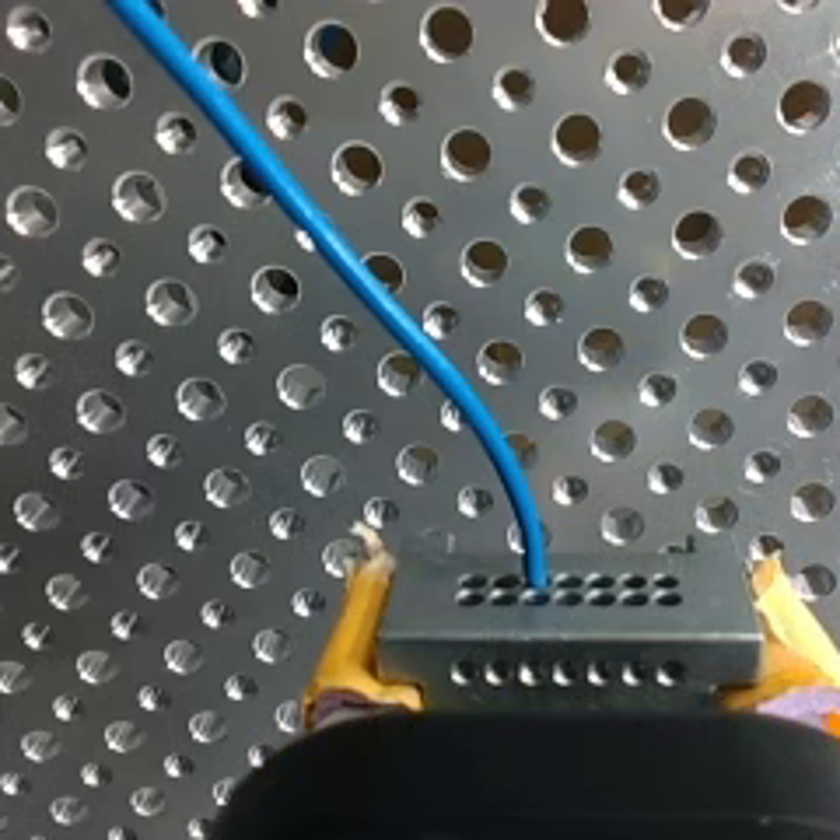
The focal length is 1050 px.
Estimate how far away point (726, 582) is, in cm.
11.8
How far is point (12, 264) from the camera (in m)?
0.201
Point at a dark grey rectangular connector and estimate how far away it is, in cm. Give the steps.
Pixel: (631, 638)
Edge pixels: (383, 629), (757, 634)
Span in the image = √((757 - 383)² + (634 - 629)²) = 374 px
True span ≈ 4.0 cm
Distance from the camera = focal length × true span / span in the image = 1050 × 4.0 / 374 = 11.2 cm
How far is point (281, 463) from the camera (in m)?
0.216
